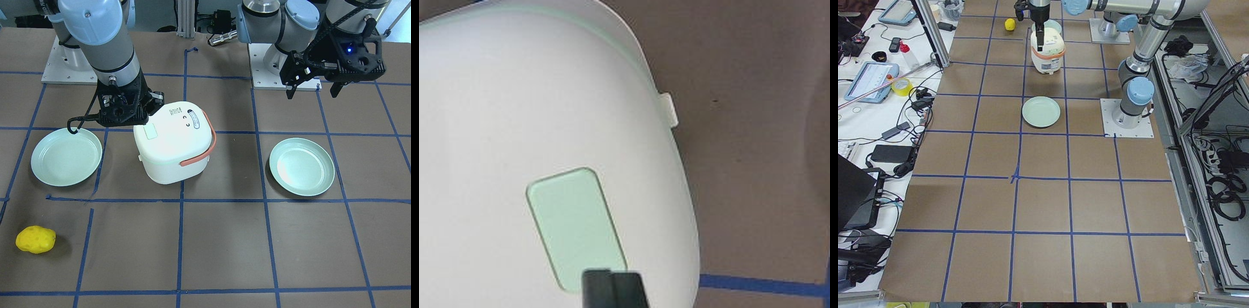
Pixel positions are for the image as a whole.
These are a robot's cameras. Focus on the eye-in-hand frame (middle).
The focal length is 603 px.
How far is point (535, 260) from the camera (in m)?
0.217
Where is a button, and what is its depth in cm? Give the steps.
Pixel: (584, 231)
Edges: (542, 241), (611, 218)
Apparent size = √((611 - 542)² + (241 - 218)²) = 73 px
Actual size ≈ 2.6 cm
Distance = focal length × actual size / apparent size = 603 × 2.6 / 73 = 21.5 cm
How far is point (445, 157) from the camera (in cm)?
20.9
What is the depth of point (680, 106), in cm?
39.0
